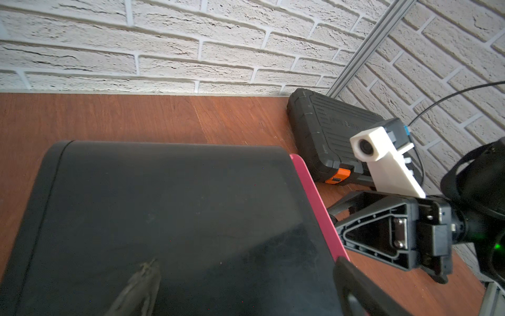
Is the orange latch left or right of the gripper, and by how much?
right by 20.9 centimetres
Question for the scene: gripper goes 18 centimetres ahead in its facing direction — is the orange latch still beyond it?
yes
